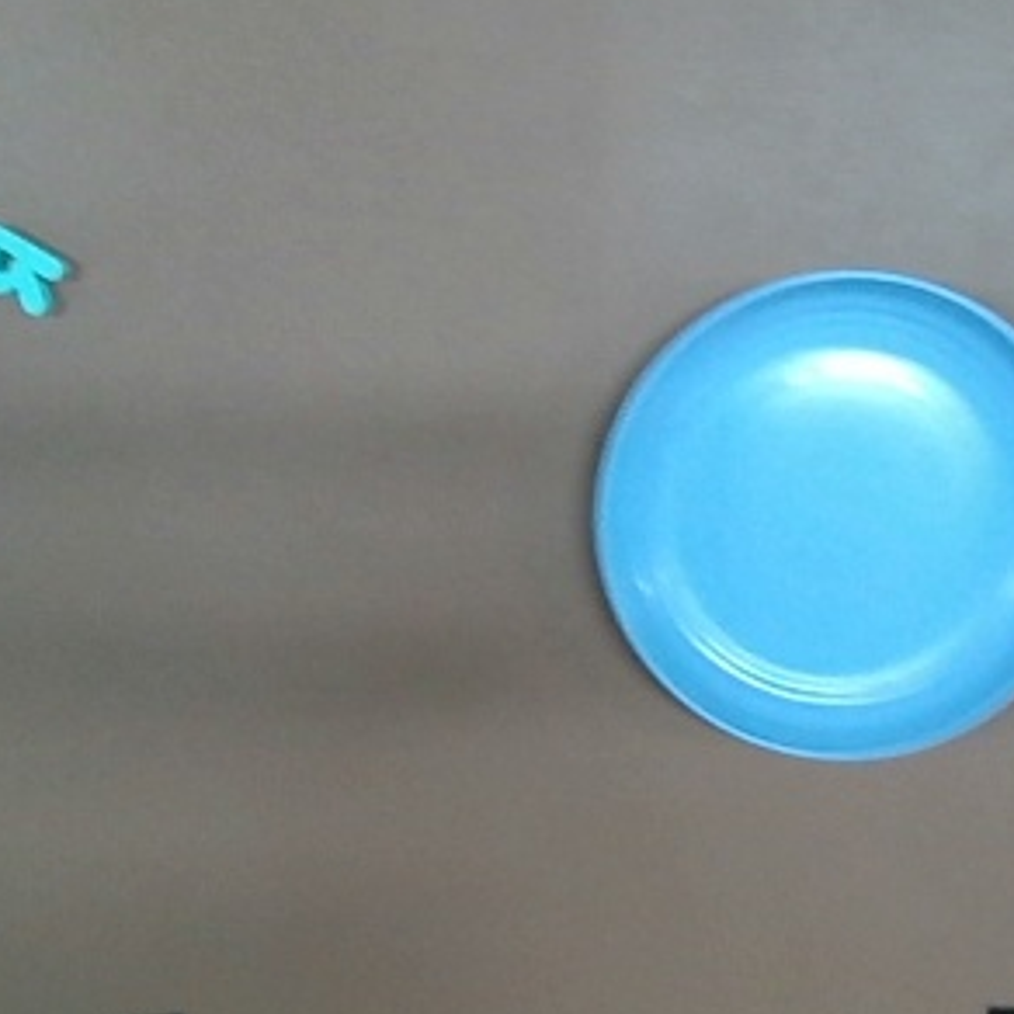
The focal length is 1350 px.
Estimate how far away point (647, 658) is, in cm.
54.7
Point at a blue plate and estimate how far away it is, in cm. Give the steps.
Pixel: (849, 480)
Edge pixels: (847, 272), (847, 758)
Span in pixels = 758 - 272 = 486 px
Physical span: about 19.7 cm
Distance = focal length * physical span / span in pixels = 1350 * 19.7 / 486 = 54.7 cm
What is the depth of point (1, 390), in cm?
55.1
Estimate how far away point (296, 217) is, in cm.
53.4
